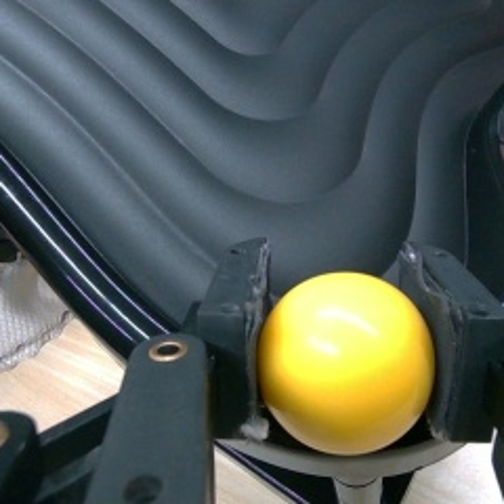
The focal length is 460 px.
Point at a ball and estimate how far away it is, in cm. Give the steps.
Pixel: (347, 360)
Opposite edges: (347, 271), (347, 454)
Apparent size = 454 - 271 = 183 px
True size: about 3.4 cm
Distance = focal length * true size / apparent size = 460 * 3.4 / 183 = 8.5 cm
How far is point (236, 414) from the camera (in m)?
0.078
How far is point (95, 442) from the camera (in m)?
0.068
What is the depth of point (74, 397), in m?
0.235
